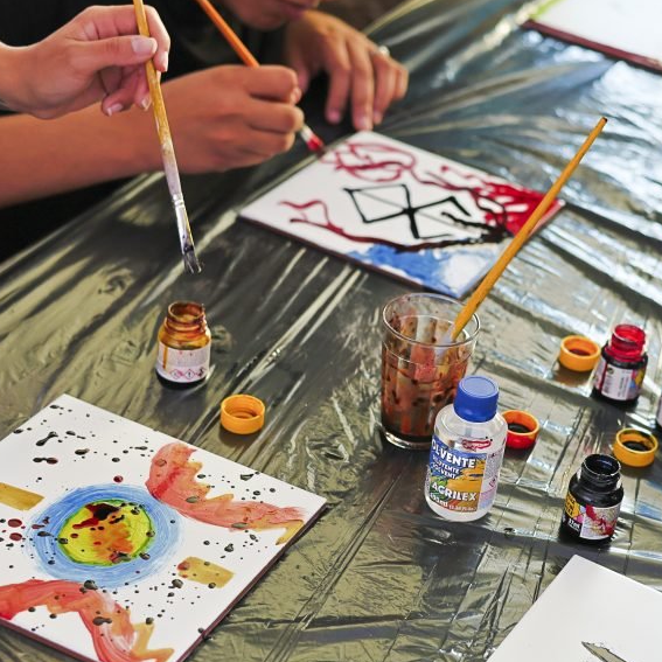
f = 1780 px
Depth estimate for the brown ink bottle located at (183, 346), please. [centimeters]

Around 119.6 centimeters.

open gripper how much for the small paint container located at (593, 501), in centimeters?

Around 3.4 centimeters.

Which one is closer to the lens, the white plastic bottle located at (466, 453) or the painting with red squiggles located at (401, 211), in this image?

The white plastic bottle.

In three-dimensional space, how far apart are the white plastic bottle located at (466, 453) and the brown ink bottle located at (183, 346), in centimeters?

Around 22.0 centimeters.

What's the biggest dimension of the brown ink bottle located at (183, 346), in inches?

Around 2.3 inches.

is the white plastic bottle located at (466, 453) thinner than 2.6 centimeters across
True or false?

False.

